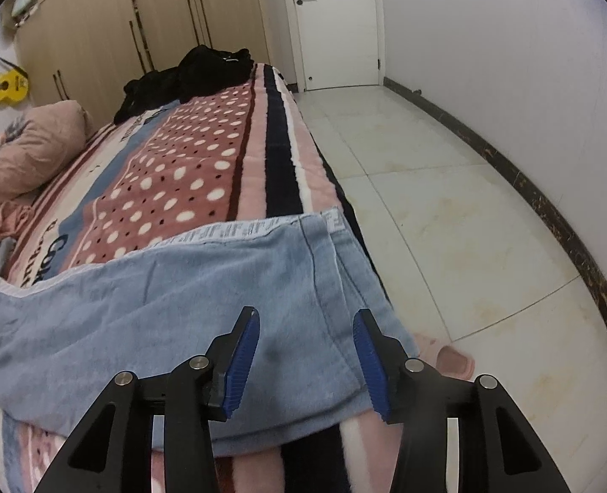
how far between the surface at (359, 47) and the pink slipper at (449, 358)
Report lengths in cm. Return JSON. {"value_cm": 261}
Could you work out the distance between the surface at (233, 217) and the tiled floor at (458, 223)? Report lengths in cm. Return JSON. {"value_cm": 96}
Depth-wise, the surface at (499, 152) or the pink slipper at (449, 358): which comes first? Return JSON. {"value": "pink slipper at (449, 358)"}
